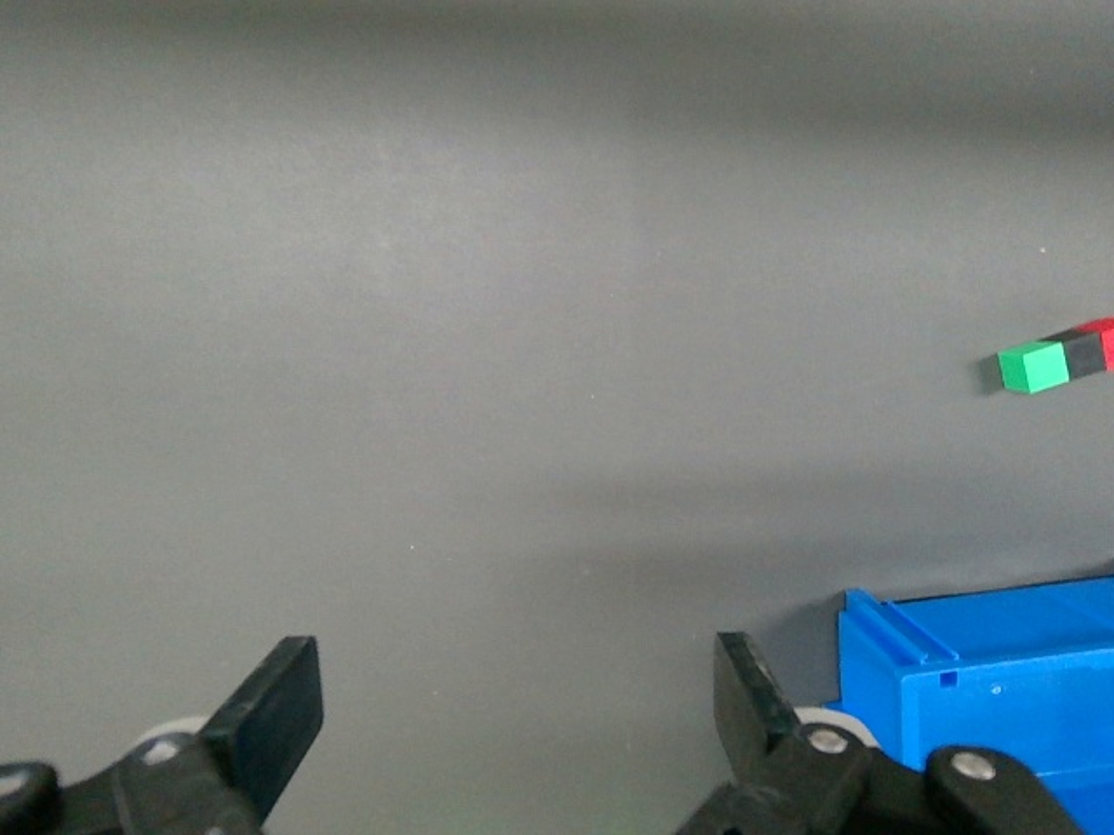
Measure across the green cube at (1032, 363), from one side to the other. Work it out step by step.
Real span ≈ 4.3 cm
Opposite edges: (1028, 342), (1039, 390)
Span in the image = √((1039 - 1028)² + (390 - 342)²) = 49 px
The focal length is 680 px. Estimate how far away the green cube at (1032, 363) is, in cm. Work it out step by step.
Distance = focal length · real span / span in the image = 680 · 4.3 / 49 = 59.7 cm
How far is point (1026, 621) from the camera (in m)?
0.573
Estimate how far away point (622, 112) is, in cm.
56.1
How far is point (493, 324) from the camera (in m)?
0.585
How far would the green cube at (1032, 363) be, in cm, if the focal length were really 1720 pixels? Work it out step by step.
Distance = focal length · real span / span in the image = 1720 · 4.3 / 49 = 150.9 cm
